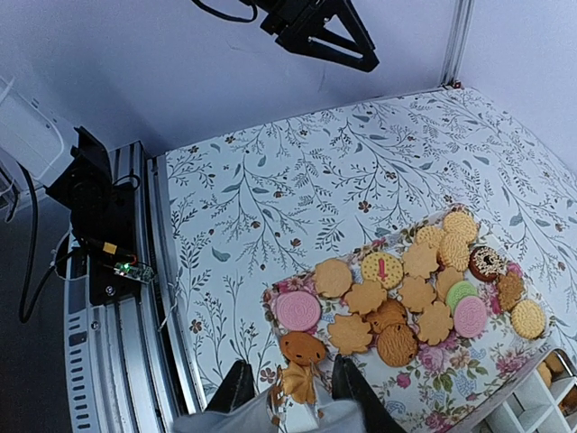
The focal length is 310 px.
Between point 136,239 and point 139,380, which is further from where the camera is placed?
point 136,239

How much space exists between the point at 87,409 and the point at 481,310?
43.2 cm

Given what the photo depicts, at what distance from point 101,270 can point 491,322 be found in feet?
1.53

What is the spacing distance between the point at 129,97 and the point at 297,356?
47.8 cm

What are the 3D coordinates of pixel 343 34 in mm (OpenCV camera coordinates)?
(96, -324, 482)

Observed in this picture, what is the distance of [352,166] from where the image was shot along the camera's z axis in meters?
0.44

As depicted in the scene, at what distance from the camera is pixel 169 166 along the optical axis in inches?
18.22

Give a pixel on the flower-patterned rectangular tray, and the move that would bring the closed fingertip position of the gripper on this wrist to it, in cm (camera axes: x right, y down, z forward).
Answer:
(431, 359), offset (13.9, 9.0, 16.6)

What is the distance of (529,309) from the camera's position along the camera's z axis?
0.871 feet

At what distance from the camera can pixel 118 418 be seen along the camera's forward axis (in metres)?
0.23

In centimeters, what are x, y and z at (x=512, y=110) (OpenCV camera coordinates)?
(49.3, -23.1, 52.8)

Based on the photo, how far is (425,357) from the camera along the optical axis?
26.1 cm

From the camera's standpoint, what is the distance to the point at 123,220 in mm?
361

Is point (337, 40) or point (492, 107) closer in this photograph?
point (337, 40)

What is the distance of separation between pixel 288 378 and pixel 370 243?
0.17 metres

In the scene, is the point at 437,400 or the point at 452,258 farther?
the point at 452,258

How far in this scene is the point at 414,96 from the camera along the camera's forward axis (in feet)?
1.88

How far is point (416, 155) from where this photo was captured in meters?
0.45
